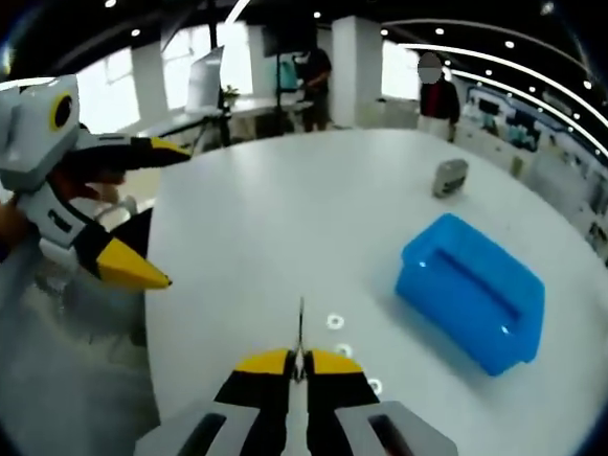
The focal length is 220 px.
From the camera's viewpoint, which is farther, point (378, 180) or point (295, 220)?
point (378, 180)

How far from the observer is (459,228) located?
0.22m

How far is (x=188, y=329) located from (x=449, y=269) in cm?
29.7

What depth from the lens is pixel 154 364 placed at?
0.14m

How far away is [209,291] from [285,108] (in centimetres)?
212.4

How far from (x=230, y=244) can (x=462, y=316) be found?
0.27 meters

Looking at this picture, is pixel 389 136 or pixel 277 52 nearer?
pixel 389 136

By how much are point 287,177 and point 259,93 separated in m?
4.31

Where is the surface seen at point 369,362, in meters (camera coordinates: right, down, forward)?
(0.055, 0.110, 0.152)

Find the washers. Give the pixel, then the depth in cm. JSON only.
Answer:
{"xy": [334, 321], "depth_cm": 18.7}

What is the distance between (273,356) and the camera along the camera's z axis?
0.286ft

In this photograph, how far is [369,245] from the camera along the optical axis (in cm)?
27.1

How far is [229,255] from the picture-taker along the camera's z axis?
0.26 metres

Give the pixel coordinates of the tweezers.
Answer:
(300, 336)

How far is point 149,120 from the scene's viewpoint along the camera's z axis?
116.76 inches

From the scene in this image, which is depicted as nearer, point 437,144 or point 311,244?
point 311,244

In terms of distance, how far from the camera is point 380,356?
0.512ft

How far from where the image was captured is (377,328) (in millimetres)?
178

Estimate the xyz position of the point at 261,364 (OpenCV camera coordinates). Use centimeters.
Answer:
(-1.8, 5.7, 7.9)
